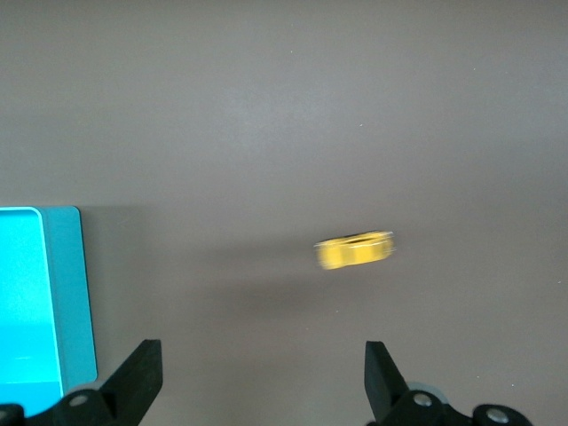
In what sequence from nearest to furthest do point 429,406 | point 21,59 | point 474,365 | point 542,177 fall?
point 429,406
point 21,59
point 542,177
point 474,365

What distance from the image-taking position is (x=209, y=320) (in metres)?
0.58

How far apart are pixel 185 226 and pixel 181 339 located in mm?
195

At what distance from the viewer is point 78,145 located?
0.53m

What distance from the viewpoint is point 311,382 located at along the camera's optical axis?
59.6 centimetres

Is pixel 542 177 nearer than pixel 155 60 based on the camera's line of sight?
No

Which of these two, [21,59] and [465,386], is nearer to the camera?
[21,59]

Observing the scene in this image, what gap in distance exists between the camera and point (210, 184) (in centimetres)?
54.2

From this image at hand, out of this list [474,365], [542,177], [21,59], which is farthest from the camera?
[474,365]

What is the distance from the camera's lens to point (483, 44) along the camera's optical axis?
1.700ft

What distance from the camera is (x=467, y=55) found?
20.49 inches

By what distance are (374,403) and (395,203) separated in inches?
17.83

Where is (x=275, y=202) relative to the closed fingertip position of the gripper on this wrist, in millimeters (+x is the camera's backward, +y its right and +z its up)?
(-384, -7, 85)

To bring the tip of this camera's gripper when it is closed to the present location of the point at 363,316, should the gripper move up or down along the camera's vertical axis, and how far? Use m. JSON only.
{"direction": "down", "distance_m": 0.106}

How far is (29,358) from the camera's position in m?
0.58

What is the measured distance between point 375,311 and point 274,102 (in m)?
0.38

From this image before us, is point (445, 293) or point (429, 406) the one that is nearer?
point (429, 406)

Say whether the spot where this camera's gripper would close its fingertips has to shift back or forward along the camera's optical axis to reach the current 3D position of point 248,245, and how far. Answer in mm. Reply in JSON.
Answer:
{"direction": "forward", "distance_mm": 394}

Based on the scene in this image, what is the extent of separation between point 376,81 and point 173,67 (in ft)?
1.01

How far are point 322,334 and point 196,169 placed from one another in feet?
1.13

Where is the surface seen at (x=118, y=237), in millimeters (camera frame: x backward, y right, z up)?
(-552, -271, -33)

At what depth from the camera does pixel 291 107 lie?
0.53m

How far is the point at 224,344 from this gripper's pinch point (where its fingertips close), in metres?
0.46

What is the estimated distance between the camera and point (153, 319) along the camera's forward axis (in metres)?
0.57

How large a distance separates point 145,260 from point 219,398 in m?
0.28

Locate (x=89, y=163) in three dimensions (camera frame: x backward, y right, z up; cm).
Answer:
(-53.4, -30.9, 8.3)

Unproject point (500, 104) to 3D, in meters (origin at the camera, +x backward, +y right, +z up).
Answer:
(-0.532, 0.334, 0.176)
